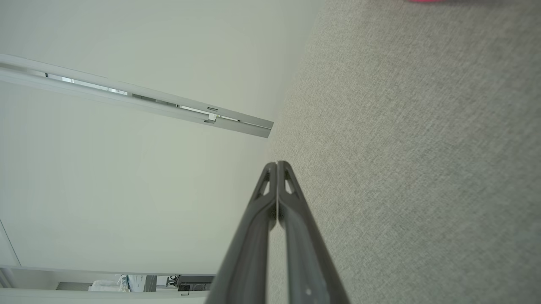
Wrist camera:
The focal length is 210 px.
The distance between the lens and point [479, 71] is 10.9 centimeters.
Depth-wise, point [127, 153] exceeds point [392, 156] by 62.1 centimeters.
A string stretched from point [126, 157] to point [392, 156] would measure 88.4 centimeters.
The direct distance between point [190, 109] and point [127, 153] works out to 30.2 centimeters.
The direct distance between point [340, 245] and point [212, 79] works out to 64.3 centimeters.
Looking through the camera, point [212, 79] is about 68.3 centimeters away.
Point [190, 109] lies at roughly 72.5 centimeters from the camera.
